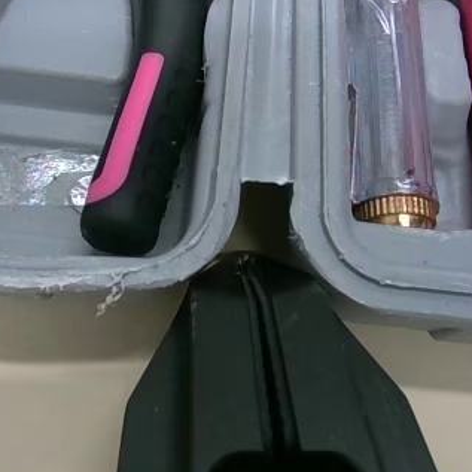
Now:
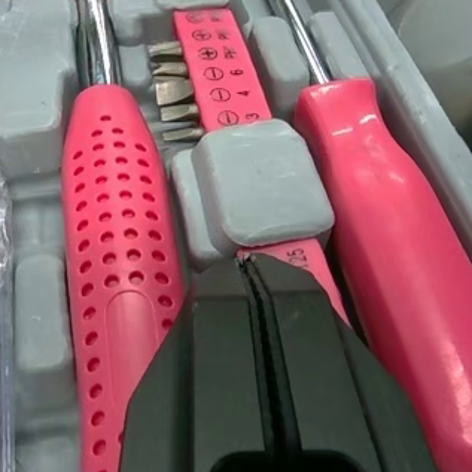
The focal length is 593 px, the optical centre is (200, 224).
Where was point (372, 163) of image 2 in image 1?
out of view
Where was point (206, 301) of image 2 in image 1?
on the gripper
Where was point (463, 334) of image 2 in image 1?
out of view
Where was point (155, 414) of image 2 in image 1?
on the gripper
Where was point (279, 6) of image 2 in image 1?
out of view
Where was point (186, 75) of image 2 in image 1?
out of view
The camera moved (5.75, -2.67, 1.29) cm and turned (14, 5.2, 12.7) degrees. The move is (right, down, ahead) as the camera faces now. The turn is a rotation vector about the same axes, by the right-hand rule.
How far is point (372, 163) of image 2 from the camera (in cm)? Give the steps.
Match in image 1: out of view, so can't triangulate
Estimated depth ≈ 12.0 cm
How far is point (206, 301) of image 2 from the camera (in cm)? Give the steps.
Match in image 1: it moves with the camera, so can't triangulate
Estimated depth ≈ 7.8 cm
